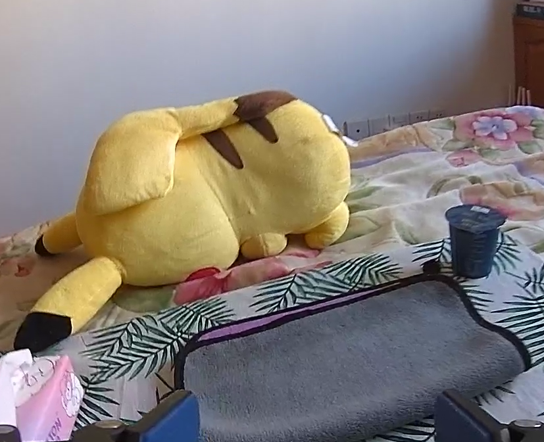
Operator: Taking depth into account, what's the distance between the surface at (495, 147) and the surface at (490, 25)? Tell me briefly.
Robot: The surface at (495, 147) and the surface at (490, 25) are 105.4 cm apart.
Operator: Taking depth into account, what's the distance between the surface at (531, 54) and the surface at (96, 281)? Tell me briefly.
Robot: The surface at (531, 54) and the surface at (96, 281) are 176.4 cm apart.
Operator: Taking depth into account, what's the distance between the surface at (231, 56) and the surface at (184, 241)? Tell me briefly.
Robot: The surface at (231, 56) and the surface at (184, 241) are 111.1 cm apart.
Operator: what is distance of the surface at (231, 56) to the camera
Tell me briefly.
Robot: The distance between the lens and the surface at (231, 56) is 156.6 cm.
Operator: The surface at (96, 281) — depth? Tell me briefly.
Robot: From the lens, the surface at (96, 281) is about 57.5 cm away.
